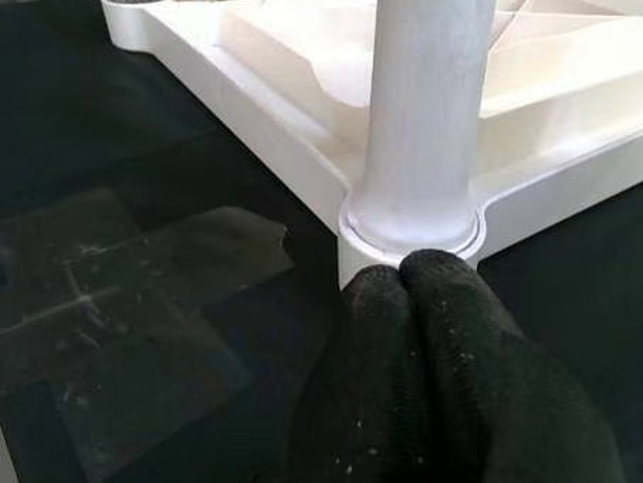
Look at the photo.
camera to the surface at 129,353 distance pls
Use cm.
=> I'd estimate 18.9 centimetres.
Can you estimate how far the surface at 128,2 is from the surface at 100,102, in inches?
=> approx 4.1 inches
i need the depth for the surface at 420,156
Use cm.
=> The camera is 16.4 centimetres from the surface at 420,156.
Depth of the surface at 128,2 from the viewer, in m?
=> Roughly 0.389 metres from the viewpoint.
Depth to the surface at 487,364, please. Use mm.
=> Roughly 63 millimetres.
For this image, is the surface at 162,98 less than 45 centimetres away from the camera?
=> Yes
